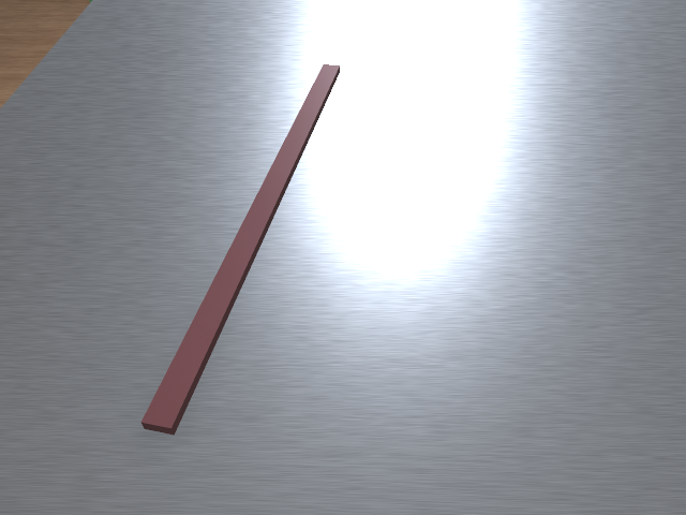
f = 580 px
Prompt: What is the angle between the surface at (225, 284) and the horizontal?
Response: about 0 degrees

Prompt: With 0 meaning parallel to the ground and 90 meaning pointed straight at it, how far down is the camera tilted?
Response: about 45 degrees

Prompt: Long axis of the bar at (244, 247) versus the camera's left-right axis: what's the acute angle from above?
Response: about 78 degrees

